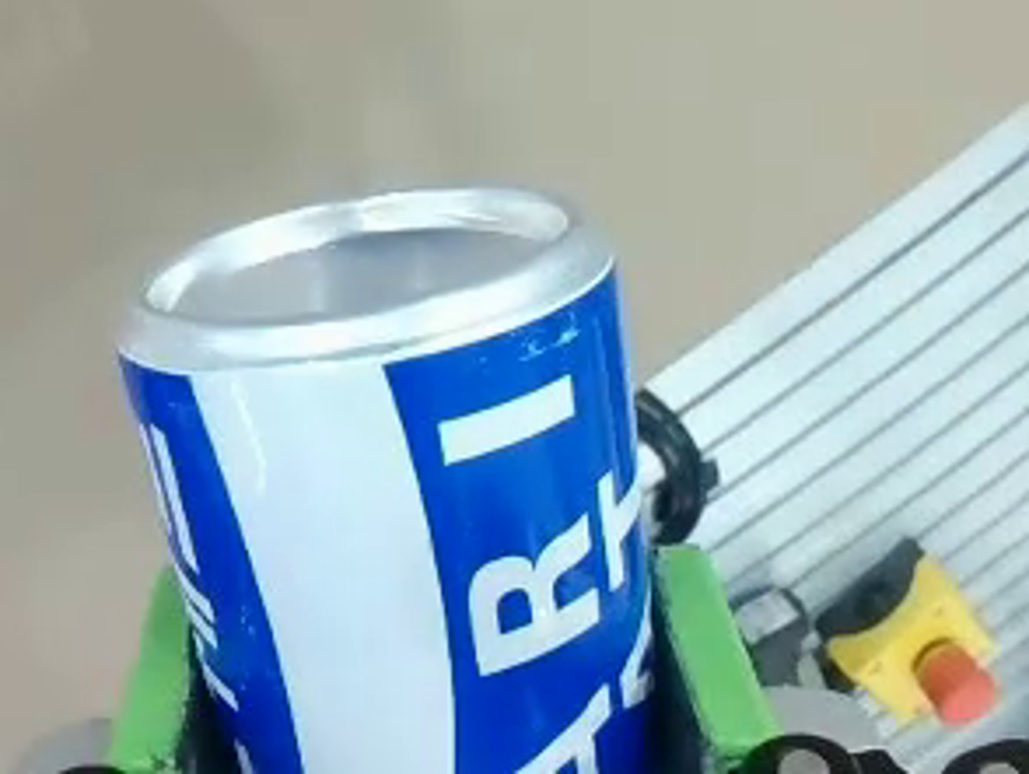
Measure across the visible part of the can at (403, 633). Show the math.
Real size ≈ 4.5 cm
Edges: (196, 660), (651, 602)
Apparent size = √((651 - 196)² + (660 - 602)²) = 459 px
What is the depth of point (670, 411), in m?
0.635
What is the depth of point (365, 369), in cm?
10.3
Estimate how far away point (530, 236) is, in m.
0.122
